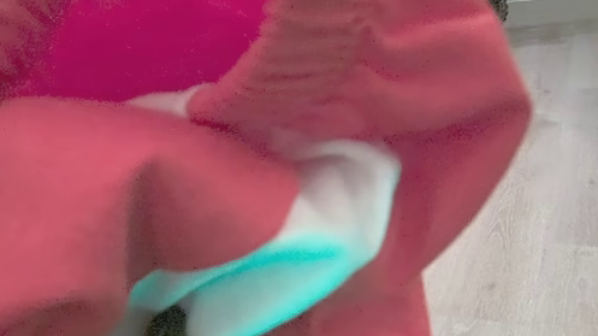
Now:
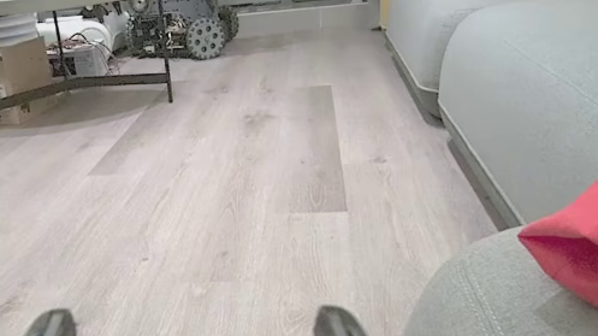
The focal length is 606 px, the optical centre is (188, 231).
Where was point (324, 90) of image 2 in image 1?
out of view
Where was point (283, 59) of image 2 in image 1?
[562, 53]
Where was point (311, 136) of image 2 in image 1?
out of view
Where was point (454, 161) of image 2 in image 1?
out of view
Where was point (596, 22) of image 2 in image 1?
out of view
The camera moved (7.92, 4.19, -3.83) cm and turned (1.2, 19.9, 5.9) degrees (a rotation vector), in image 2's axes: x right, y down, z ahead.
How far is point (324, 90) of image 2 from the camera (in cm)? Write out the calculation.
Same point in image 1: out of view, so can't triangulate
Depth by eye ≈ 235.2 cm
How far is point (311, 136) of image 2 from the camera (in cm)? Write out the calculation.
Same point in image 1: out of view, so can't triangulate
Depth by eye ≈ 187.1 cm
